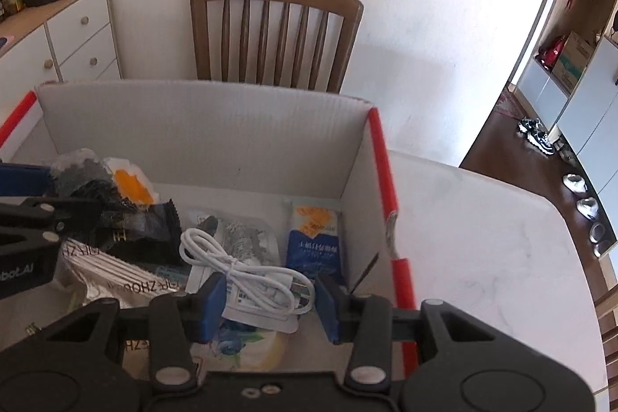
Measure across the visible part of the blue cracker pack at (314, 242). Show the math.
Real size ≈ 3.9 cm
Edge pixels: (288, 241), (338, 244)
Size in the image = √((338 − 288)² + (244 − 241)²) = 50 px
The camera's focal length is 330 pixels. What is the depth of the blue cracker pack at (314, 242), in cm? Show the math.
Distance from the camera = focal length × real size ÷ size in the image = 330 × 3.9 ÷ 50 = 25.7 cm
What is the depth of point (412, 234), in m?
0.288
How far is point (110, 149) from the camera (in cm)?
26.3
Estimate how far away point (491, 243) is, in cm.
28.9
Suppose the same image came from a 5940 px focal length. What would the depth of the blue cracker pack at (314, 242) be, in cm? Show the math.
Distance from the camera = focal length × real size ÷ size in the image = 5940 × 3.9 ÷ 50 = 463.3 cm
